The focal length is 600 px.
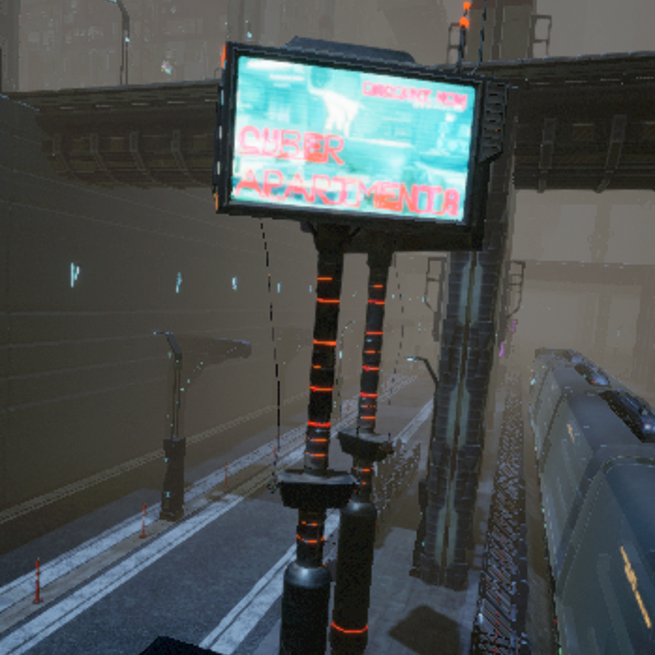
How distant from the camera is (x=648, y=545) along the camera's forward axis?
353 inches

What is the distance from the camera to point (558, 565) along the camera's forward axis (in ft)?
39.1

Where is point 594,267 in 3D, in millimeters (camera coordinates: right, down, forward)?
(27108, -5938, 64045)

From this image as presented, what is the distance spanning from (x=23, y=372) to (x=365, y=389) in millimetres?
13319

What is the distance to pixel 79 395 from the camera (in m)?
20.1

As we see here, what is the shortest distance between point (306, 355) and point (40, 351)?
25.8m

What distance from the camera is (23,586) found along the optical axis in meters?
13.0

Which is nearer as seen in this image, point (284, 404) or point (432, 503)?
point (432, 503)

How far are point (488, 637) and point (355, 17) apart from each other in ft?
272

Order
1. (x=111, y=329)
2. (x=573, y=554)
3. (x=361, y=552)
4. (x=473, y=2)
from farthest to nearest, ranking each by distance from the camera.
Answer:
(x=473, y=2), (x=111, y=329), (x=573, y=554), (x=361, y=552)

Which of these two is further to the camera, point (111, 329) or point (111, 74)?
point (111, 74)

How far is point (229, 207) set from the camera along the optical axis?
575 cm

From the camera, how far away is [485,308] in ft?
47.6

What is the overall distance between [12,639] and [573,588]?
10491 millimetres

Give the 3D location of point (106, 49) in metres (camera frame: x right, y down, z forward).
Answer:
(-23.52, -29.02, 63.44)

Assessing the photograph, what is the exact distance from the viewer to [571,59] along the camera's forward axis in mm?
12577

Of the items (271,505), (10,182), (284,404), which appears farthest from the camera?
(284,404)

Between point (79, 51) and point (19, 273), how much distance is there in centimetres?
5730

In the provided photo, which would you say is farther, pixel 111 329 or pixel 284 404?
pixel 284 404

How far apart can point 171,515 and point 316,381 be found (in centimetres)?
1273

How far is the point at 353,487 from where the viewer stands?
6709 millimetres

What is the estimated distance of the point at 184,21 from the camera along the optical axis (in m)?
61.7

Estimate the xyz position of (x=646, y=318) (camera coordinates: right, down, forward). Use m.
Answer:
(32.11, -0.72, 63.33)
